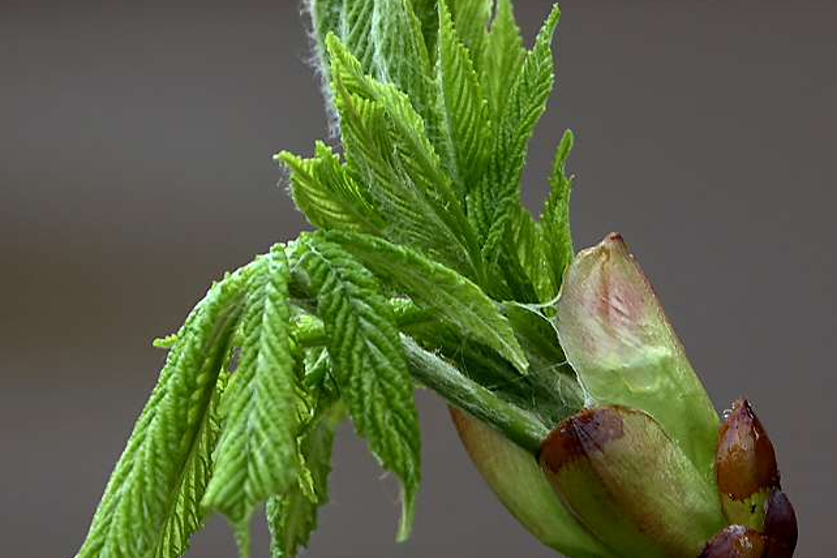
How far is the green bud sheath located at (632, 350) from me, looking through this camera? Use mm. Answer in JSON. -> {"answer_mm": 157}
How far away from the viewer does the reddish brown bud scale located at (631, 488) sit? Use mm. Answer in JSON. -> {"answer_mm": 149}
What's the distance to the young green leaf located at (151, 476) from the camera position? Use mm. Answer in JSON. -> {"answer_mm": 141}
